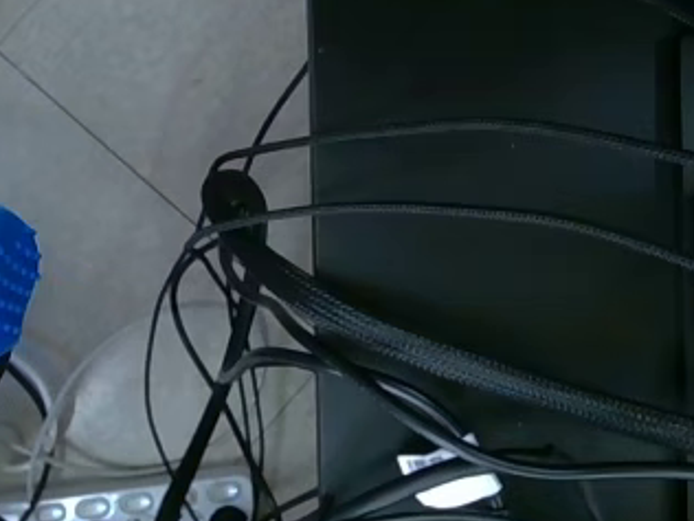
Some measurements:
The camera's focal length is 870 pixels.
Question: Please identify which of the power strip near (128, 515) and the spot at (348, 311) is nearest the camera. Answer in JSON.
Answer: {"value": "spot at (348, 311)"}

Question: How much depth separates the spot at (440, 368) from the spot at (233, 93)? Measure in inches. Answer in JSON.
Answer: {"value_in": 17.8}

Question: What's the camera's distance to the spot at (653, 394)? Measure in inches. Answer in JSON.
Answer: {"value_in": 15.0}

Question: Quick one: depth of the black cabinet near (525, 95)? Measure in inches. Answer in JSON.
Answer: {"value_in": 14.3}

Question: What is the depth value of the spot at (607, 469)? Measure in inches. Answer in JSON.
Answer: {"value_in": 13.2}

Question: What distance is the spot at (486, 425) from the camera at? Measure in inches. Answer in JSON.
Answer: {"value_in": 14.3}

